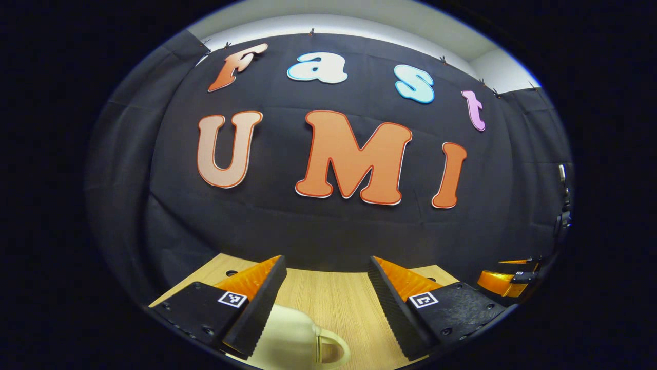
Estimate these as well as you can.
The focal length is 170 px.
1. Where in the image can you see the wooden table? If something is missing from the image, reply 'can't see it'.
(333,298)
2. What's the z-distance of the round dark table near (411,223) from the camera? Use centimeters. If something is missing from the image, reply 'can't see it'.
can't see it
